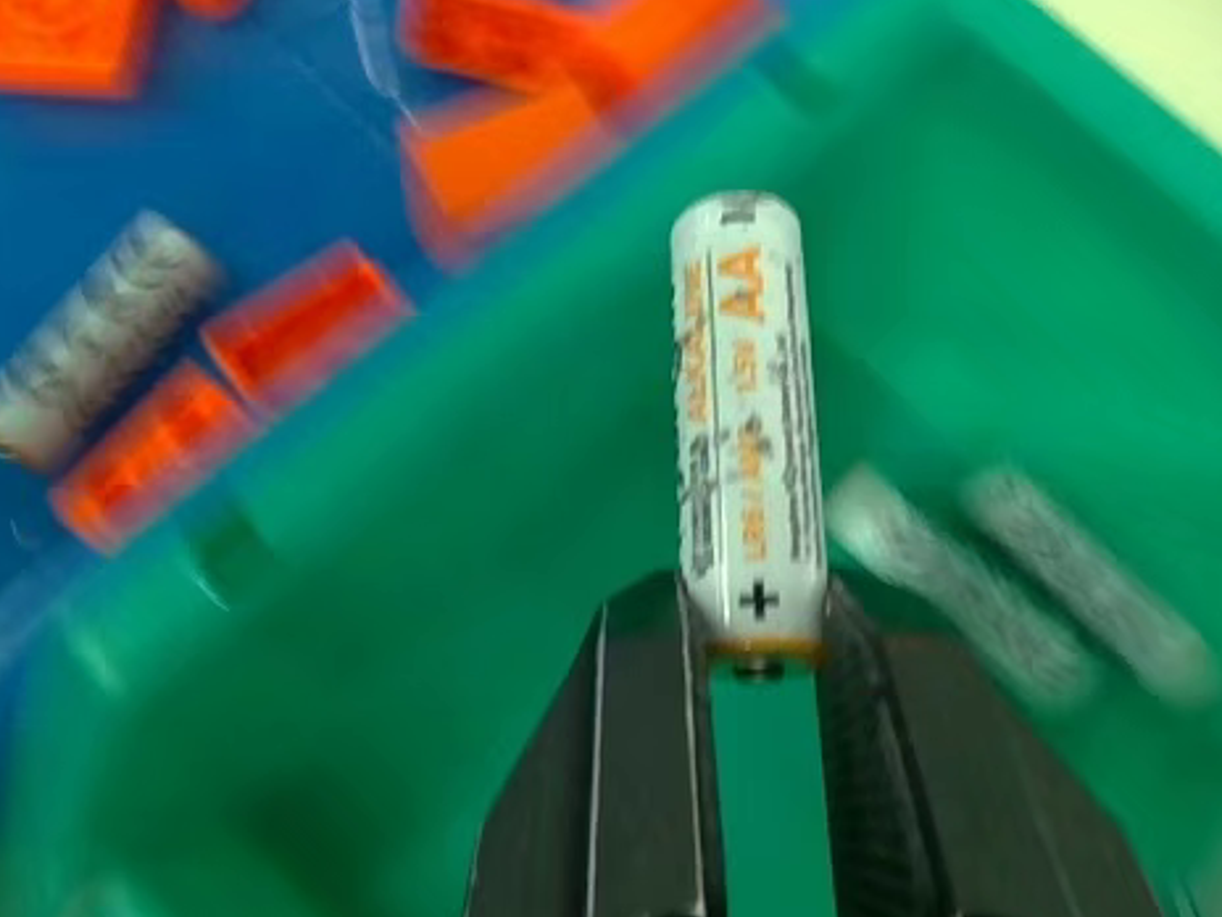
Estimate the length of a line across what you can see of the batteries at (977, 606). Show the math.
Real size: about 5.1 cm
Edges: (836, 492), (1088, 695)
Apparent size = sqrt((1088 - 836)^2 + (695 - 492)^2) = 324 px
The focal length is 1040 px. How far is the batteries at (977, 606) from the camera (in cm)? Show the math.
Distance from the camera = focal length * real size / apparent size = 1040 * 5.1 / 324 = 16.4 cm
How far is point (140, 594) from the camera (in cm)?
10.4
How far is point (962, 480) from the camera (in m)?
0.168
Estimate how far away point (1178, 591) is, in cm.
15.6
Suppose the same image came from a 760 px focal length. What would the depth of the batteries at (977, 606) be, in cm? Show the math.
Distance from the camera = focal length * real size / apparent size = 760 * 5.1 / 324 = 12.0 cm
